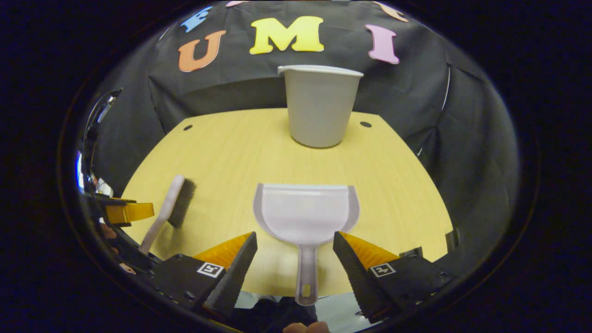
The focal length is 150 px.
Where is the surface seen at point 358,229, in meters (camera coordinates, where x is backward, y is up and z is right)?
(-0.222, -0.117, 0.108)

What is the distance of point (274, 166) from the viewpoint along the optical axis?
33.7 centimetres

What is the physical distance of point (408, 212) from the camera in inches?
9.37

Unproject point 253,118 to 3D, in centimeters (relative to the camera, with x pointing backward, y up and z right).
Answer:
(-54.1, 23.5, -17.4)

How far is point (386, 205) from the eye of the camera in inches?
10.15

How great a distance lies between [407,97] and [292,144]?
0.66 meters

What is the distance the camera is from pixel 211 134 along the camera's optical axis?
1.468 feet

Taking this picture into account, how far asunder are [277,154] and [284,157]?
0.02m

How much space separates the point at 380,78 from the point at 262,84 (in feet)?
1.80

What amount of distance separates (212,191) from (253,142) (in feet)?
0.68

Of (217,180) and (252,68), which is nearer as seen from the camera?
(217,180)

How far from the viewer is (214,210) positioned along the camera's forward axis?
0.789ft

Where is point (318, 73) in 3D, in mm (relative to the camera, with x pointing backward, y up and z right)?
(-226, 212, 42)

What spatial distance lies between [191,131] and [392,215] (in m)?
0.74

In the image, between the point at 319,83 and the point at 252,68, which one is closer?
the point at 319,83

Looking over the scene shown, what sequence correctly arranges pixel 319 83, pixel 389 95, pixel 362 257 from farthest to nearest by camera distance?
pixel 389 95 → pixel 319 83 → pixel 362 257

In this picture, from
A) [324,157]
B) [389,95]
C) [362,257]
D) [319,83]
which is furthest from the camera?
[389,95]

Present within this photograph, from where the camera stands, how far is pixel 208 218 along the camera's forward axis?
225 mm

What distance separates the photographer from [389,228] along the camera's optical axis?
0.22 m

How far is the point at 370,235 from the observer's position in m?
0.21

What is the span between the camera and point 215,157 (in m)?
0.35

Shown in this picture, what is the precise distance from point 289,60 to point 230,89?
12.11 inches

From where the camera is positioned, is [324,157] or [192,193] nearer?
[192,193]
